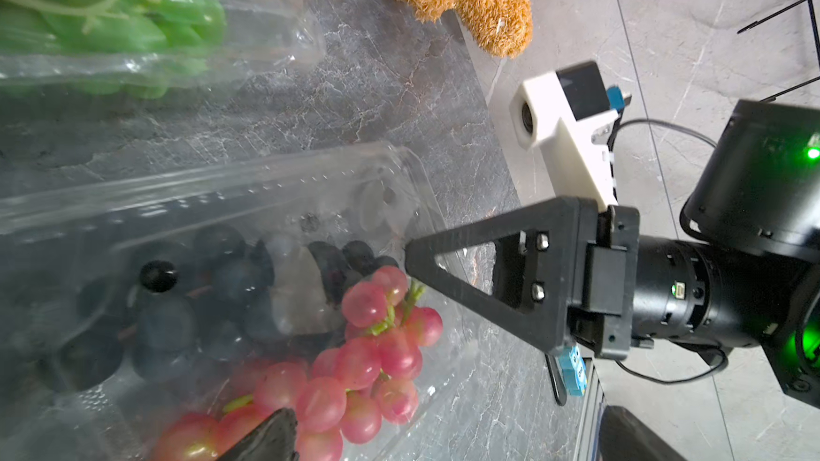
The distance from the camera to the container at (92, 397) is 4.4 inches.
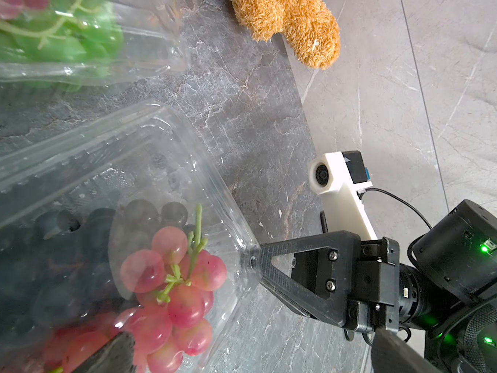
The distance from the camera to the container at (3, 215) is 5.0 inches.
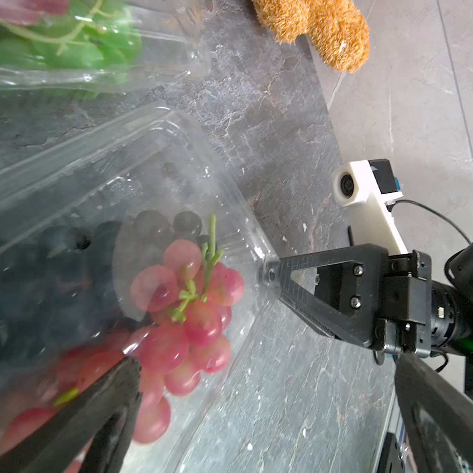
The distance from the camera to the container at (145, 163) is 7.4 inches.
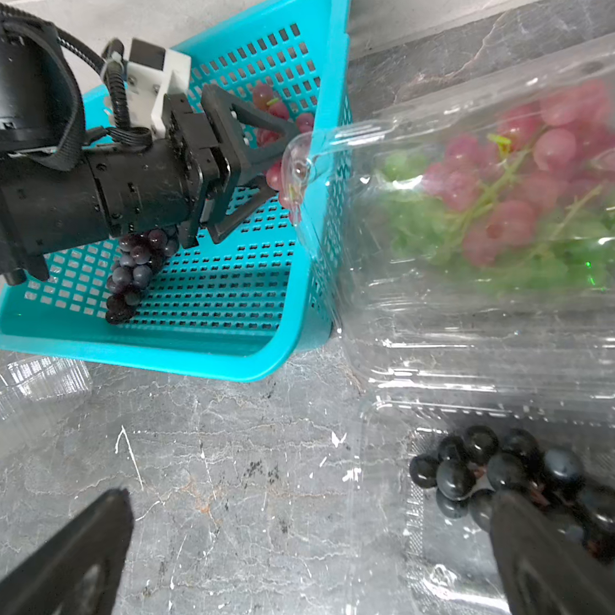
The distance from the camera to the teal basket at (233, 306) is 13.1 inches.
